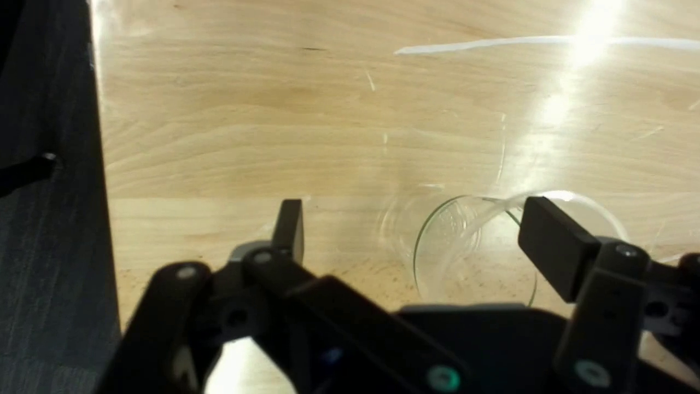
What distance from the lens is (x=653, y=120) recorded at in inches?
10.83

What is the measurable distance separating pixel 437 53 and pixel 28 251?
104.6 centimetres

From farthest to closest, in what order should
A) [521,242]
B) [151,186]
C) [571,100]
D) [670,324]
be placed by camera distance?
[571,100] → [151,186] → [521,242] → [670,324]

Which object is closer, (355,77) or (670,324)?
(670,324)

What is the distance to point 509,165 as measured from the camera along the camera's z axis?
0.262 metres

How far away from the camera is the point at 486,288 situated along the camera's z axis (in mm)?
272

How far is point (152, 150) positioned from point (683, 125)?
0.347m

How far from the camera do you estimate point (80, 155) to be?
0.889 m

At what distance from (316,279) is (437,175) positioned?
0.174 m

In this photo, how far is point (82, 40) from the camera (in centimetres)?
84.3

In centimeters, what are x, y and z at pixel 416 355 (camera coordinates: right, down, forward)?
(1.1, 2.8, 7.0)

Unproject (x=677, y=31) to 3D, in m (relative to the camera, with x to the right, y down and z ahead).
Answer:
(0.218, -0.112, 0.269)

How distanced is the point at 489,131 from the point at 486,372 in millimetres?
206

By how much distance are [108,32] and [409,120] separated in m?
0.173

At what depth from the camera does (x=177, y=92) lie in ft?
0.728

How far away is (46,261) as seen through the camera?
0.920m

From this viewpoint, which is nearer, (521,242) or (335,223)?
(521,242)

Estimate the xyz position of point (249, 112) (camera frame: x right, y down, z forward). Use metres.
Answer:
(-0.059, -0.049, 0.230)

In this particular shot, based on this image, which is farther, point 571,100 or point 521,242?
point 571,100

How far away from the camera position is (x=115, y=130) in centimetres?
21.9

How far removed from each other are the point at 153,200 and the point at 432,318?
19.2cm

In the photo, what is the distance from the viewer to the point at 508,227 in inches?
10.57

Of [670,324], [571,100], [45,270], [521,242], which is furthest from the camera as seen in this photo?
[45,270]
